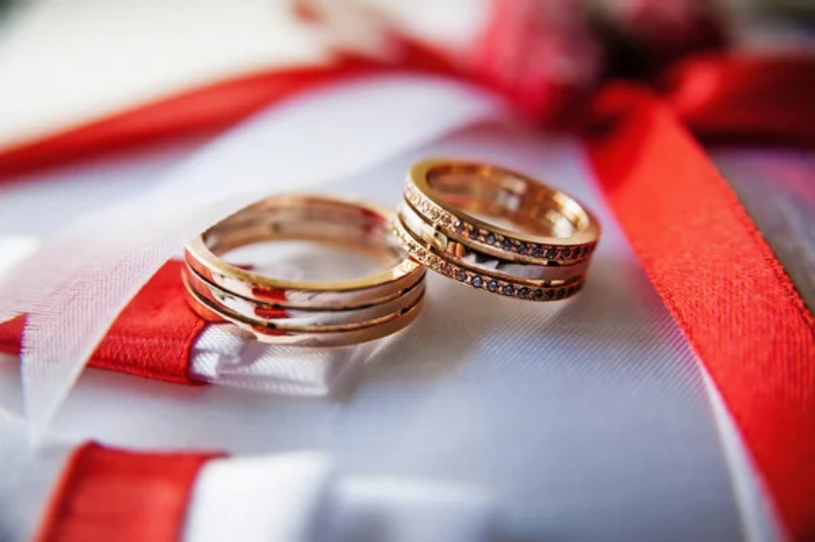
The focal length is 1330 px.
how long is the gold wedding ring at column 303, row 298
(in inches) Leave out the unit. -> 0.9
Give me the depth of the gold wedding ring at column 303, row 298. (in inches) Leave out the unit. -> 4.8
